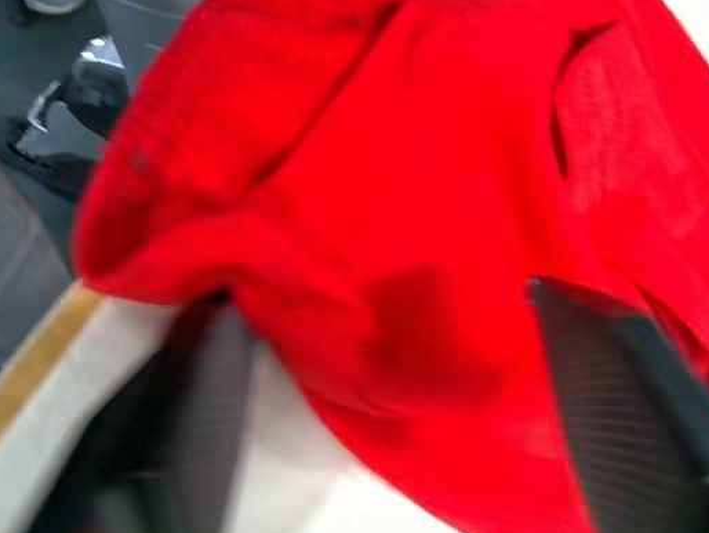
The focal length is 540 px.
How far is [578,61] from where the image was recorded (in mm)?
144

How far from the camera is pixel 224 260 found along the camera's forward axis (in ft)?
0.291

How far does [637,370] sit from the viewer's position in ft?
0.221

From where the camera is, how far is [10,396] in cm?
8.6

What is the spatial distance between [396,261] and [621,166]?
0.079 m

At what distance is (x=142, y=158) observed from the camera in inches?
3.59

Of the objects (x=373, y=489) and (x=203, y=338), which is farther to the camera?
(x=373, y=489)

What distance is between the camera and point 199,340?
7.6 centimetres

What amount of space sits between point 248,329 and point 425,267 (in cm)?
3.9

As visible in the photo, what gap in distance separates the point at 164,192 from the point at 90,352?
29 millimetres

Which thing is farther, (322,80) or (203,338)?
(322,80)

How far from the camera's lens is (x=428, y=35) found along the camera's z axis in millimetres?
121

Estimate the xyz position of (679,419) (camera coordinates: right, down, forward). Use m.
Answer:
(0.037, 0.017, 0.061)

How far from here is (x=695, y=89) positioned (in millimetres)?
200

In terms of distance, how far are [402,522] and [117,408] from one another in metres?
0.065

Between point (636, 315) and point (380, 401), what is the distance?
1.95 inches

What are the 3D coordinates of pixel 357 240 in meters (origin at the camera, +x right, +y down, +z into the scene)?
(0.001, -0.005, 0.104)

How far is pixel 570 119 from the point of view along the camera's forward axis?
0.134 metres

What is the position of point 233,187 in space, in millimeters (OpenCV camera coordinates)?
(-22, -14, 97)

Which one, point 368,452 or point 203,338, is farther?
point 368,452
